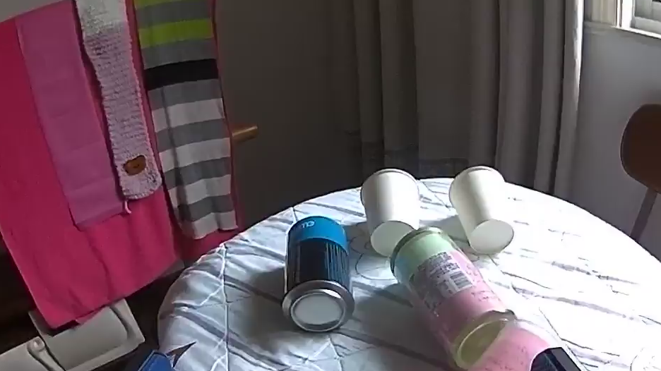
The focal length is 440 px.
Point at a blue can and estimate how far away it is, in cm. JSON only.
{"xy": [316, 276], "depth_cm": 37.8}
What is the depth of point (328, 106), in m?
1.690
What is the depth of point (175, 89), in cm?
101.2
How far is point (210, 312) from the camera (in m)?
0.427
